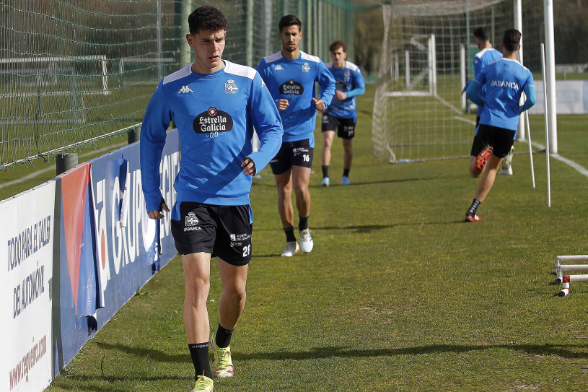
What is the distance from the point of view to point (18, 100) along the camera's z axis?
31.6 ft

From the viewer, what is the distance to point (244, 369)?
9977mm

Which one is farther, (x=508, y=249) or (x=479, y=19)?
(x=479, y=19)

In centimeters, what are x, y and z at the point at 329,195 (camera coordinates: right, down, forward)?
(54, -1, 2529)

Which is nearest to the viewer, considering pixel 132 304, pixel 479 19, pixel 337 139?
pixel 132 304

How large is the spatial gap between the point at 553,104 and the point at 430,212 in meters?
8.57

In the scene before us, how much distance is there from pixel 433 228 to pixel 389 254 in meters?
2.56

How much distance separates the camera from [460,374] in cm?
914

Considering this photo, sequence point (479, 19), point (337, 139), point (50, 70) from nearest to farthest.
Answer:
point (50, 70) → point (337, 139) → point (479, 19)

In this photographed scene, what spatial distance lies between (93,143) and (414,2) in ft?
72.9

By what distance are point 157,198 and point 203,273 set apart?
59 cm

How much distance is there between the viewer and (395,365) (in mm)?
9623

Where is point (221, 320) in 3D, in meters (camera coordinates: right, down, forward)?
(-0.44, 0.75, 9.97)

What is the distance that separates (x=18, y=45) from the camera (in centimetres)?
946

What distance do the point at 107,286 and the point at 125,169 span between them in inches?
55.5

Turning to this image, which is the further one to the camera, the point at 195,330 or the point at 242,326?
the point at 242,326

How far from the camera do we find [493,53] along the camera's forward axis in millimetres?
24656

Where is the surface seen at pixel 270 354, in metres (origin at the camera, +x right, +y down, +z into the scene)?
(-0.15, 1.00, 10.46)

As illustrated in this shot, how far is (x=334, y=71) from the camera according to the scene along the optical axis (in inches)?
1078

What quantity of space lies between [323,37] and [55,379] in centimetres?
5515

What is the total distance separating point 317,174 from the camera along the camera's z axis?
30.8m

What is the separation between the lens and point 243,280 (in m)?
9.66

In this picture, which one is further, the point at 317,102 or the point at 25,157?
the point at 317,102
